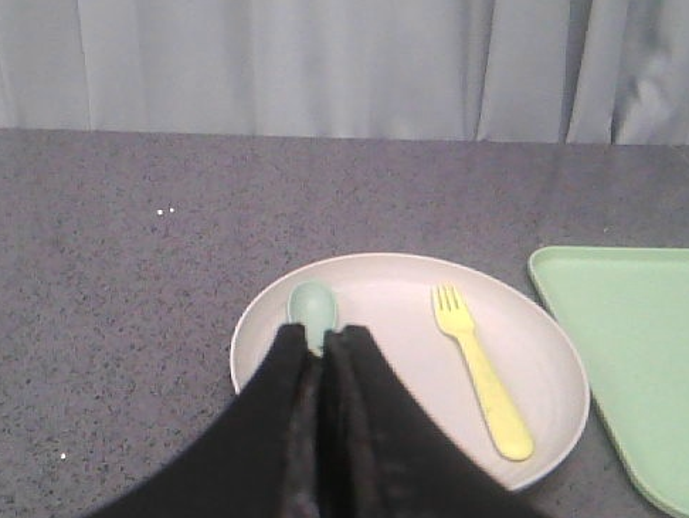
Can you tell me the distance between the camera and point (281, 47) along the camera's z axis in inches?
29.13

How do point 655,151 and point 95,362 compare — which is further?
point 655,151

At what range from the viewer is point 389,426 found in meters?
0.087

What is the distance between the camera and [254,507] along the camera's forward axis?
2.61 inches

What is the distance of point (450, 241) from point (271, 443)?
21.80 inches

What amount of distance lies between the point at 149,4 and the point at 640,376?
22.47 inches

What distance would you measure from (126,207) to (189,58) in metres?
0.198

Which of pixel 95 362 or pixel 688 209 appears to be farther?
pixel 688 209

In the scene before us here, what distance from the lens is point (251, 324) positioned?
47.2 centimetres

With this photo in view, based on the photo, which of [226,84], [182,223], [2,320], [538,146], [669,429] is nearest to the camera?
[669,429]

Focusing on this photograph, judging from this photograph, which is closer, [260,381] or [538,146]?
[260,381]

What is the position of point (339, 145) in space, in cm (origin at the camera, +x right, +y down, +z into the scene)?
(-0.6, -12.9, 78.3)

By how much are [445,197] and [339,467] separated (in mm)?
608

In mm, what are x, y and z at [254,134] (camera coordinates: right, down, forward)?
(-104, -144, 796)

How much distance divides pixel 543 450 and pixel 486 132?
1.557ft

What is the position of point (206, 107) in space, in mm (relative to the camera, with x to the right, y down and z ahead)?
(-156, -171, 773)

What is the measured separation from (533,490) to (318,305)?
7.19 inches

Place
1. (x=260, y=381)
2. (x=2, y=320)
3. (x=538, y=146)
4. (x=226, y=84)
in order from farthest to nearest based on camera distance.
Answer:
1. (x=538, y=146)
2. (x=226, y=84)
3. (x=2, y=320)
4. (x=260, y=381)

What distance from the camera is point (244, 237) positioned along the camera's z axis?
611 millimetres

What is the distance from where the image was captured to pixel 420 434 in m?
0.086

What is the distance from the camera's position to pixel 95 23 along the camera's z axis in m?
0.710

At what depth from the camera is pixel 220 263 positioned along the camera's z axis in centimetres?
57.6

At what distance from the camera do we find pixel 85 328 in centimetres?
50.0
